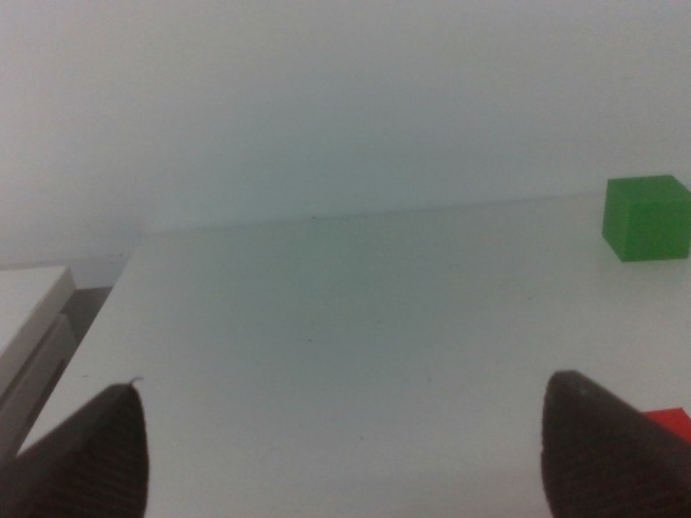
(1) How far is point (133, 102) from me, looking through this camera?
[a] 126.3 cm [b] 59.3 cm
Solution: b
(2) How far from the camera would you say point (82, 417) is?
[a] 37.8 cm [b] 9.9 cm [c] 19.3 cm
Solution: b
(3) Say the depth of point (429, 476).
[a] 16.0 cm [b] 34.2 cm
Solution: b
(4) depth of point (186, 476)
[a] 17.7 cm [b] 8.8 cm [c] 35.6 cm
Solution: c
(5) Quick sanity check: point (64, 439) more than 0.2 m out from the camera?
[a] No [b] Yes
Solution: a
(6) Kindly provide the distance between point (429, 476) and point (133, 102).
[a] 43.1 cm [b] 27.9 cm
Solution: a
